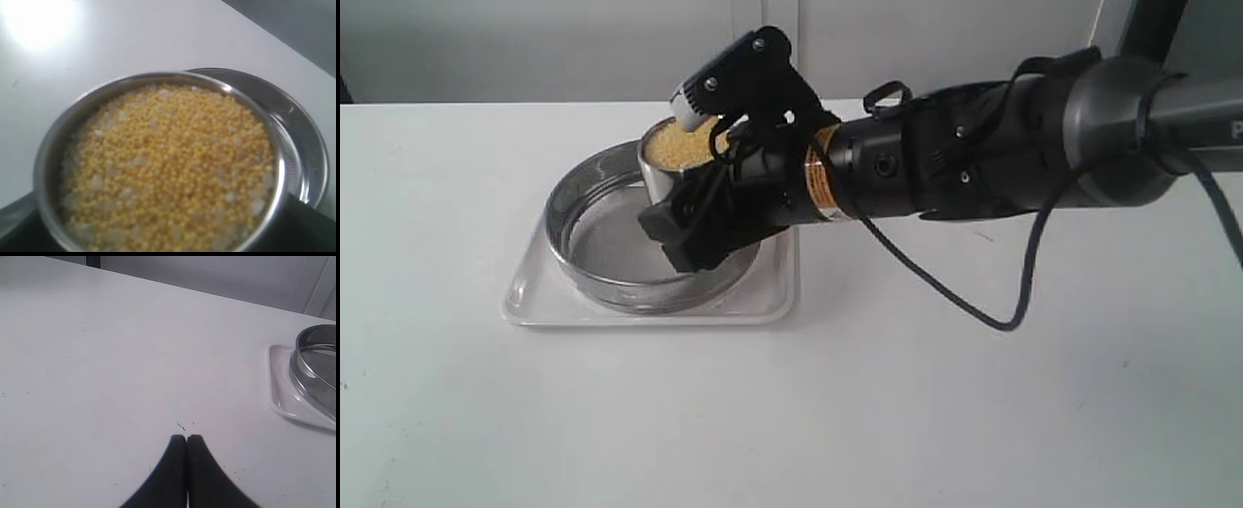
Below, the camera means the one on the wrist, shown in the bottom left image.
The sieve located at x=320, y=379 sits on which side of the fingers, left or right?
right
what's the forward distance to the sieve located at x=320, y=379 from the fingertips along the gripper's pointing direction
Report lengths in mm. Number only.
253
